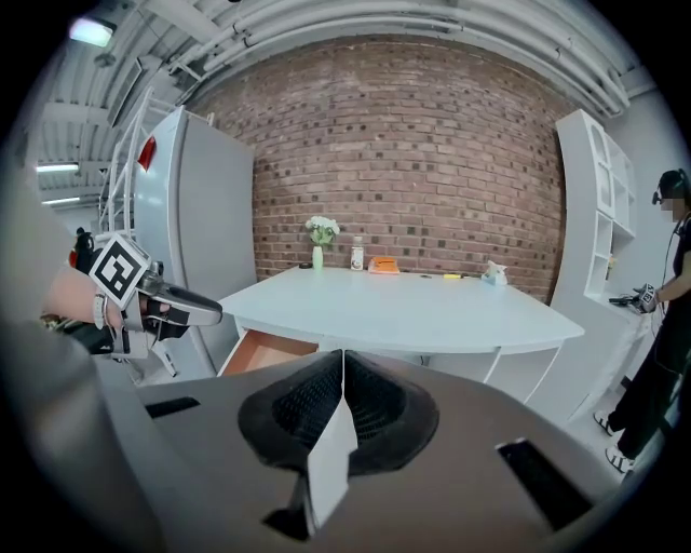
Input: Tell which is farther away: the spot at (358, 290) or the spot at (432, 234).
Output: the spot at (432, 234)
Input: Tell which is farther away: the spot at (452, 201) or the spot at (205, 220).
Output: the spot at (452, 201)
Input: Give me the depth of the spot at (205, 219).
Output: 23.6 inches
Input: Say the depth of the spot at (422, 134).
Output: 26.9 inches
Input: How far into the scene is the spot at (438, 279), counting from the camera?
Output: 29.4 inches
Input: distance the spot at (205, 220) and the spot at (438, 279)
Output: 45.2 inches
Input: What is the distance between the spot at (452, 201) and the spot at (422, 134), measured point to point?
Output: 16.0 inches
